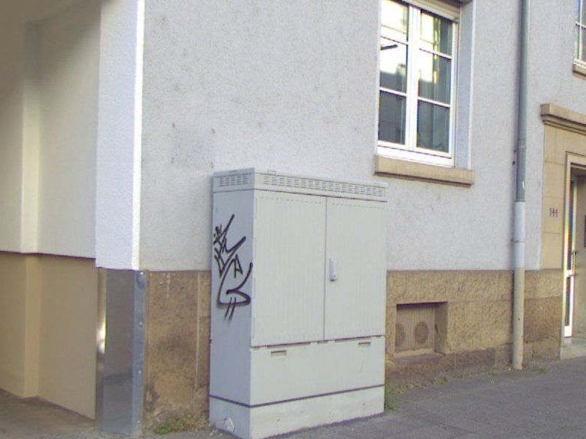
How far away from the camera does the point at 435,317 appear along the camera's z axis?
7.55 m

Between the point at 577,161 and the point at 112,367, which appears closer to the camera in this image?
the point at 112,367

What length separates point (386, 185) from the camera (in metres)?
6.83

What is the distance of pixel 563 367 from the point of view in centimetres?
812

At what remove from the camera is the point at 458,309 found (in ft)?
24.7

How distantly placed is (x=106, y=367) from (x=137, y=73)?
1.98m

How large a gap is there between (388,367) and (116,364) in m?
2.69

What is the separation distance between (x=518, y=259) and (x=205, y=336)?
13.9ft

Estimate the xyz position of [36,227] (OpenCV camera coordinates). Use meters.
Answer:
(-2.17, 0.07, 6.33)

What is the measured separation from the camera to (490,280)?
7913 mm

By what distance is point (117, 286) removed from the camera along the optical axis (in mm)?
5192

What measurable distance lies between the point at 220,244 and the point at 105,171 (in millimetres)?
959

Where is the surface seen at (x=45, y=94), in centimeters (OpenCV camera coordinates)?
(-205, -100, 628)

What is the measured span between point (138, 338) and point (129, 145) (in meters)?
1.29

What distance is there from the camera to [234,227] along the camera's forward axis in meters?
5.29

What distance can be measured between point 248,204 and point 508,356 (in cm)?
429

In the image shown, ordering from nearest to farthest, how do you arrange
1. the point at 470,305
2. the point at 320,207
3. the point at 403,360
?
the point at 320,207 < the point at 403,360 < the point at 470,305

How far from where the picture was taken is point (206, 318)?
5.45 m

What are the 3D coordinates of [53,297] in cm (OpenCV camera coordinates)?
(-201, 64, 626)

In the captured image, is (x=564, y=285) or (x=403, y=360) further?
(x=564, y=285)

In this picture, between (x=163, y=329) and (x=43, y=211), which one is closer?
(x=163, y=329)

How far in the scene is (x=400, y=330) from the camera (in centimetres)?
721

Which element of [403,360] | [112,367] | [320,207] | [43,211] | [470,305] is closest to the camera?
[112,367]
